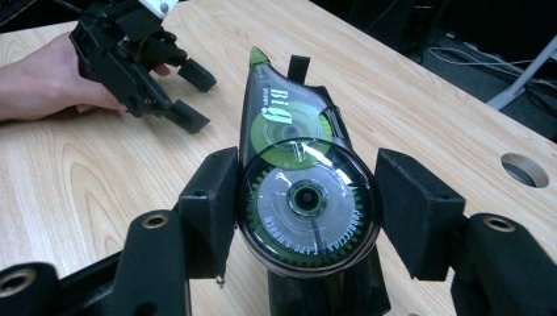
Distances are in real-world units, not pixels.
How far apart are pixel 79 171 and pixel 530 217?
1.418ft

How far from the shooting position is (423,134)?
34.4 cm

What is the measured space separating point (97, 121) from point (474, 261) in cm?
33.9

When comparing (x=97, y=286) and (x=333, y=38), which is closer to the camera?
(x=97, y=286)

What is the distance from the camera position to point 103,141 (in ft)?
0.930

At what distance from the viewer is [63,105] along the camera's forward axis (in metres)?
0.262

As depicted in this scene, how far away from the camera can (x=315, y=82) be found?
0.390 meters

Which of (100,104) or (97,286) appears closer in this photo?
(97,286)

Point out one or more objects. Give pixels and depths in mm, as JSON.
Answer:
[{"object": "correction tape dispenser", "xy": [305, 198], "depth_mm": 88}]

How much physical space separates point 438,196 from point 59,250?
10.02 inches

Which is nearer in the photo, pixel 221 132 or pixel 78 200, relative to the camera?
pixel 78 200

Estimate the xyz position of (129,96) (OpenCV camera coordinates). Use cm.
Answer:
(-12.8, -5.2, 24.4)

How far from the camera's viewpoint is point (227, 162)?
8.7 cm

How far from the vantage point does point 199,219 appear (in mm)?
69

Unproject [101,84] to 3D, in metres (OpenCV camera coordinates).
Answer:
(-0.161, -0.066, 0.259)

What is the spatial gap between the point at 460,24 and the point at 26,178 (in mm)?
2426

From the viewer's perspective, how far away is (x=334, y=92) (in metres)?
0.379

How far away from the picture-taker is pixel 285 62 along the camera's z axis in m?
0.415
